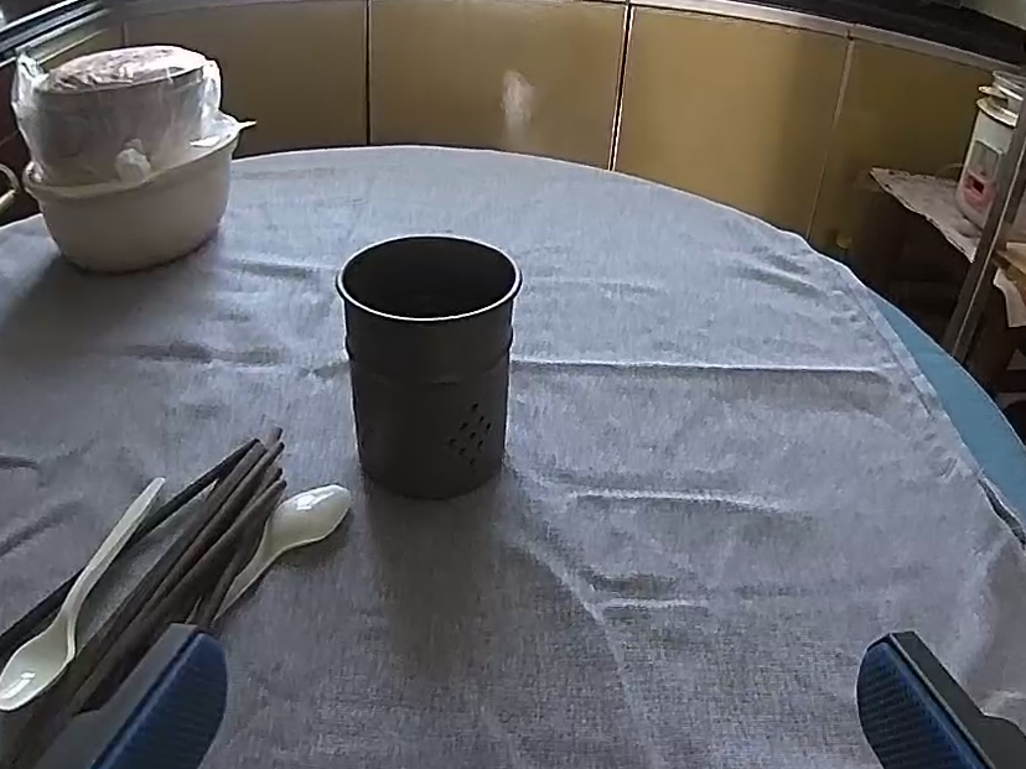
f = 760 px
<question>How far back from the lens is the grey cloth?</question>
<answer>roughly 32.7 centimetres</answer>
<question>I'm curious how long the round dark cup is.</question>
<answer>roughly 12.5 centimetres</answer>
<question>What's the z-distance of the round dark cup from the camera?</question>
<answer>roughly 31.2 centimetres</answer>
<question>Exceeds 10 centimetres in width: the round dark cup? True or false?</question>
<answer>false</answer>
